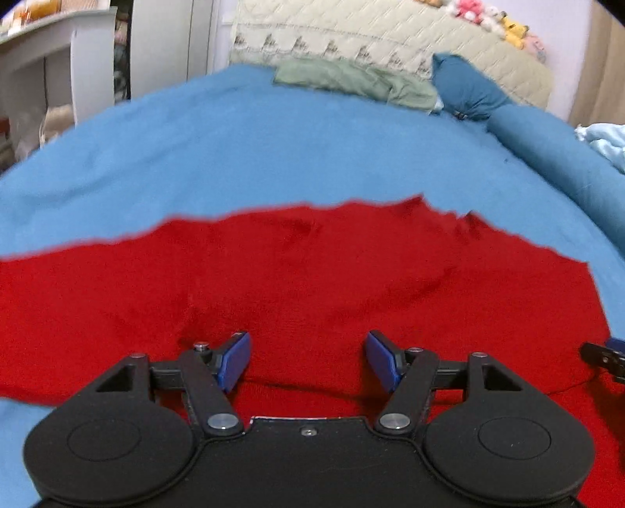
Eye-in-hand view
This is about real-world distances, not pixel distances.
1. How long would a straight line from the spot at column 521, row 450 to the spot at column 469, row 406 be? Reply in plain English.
Around 0.8in, point to point.
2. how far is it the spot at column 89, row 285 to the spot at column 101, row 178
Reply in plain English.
Just about 6.8in.
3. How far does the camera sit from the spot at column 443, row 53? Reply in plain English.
Approximately 39.4in.
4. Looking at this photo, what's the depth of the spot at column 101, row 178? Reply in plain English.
It's roughly 9.9in from the lens.
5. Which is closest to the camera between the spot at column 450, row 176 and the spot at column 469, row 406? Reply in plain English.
I'd say the spot at column 469, row 406.
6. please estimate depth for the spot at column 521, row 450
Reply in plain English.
The depth is 1.6in.
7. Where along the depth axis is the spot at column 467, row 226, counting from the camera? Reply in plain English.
11.4in or so.
